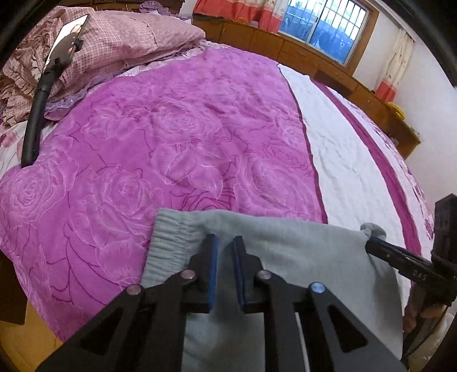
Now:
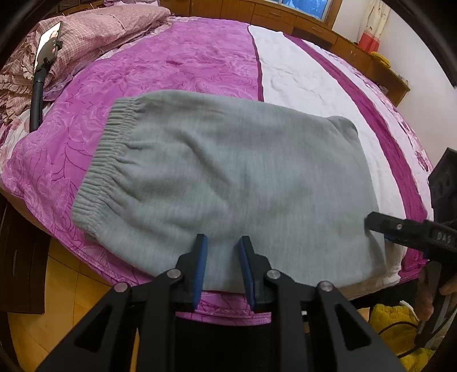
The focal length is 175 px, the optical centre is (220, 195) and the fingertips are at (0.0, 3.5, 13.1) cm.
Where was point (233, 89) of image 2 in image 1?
[291, 176]
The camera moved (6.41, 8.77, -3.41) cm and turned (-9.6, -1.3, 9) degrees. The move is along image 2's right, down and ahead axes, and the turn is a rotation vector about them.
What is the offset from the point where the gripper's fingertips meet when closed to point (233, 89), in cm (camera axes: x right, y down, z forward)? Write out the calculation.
Match in image 1: (291, 176)
Lens distortion: significant, but it mostly cancels in the depth
Without the rotation = (291, 176) rotated by (9.6, 1.3, -9) degrees = (292, 133)
Disparity in x = 292 - 233 = 59 px
Pixels from centre = 292 - 220 = 72 px
Depth = (focal length * move right - pixels from centre * move ahead) / disparity = (175 * 6.41 - 72 * (-3.41)) / 59 = (1121.75 - (-245.52)) / 59 = 1367.27 / 59 = 23.2 cm
Right of the camera ~ 2.0 cm
Down from the camera ~ -16.2 cm
From the fingertips = (right, down, depth) - fingertips = (2.0, -16.2, 23.2) - (0.0, 3.5, 13.1) = (2.0, -19.7, 10.1) cm
Between the fingers? no
